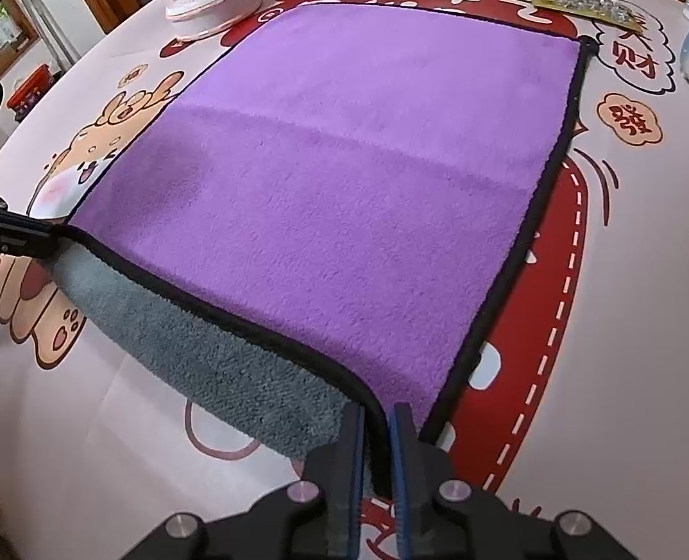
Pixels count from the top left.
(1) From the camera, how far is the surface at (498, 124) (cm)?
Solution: The surface at (498, 124) sits about 20.3cm away.
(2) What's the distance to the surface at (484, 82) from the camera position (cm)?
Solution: 22.2cm, roughly.
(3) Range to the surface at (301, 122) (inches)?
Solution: The surface at (301, 122) sits about 9.1in away.
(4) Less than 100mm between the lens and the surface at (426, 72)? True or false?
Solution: false
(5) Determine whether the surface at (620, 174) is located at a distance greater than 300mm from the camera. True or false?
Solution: false
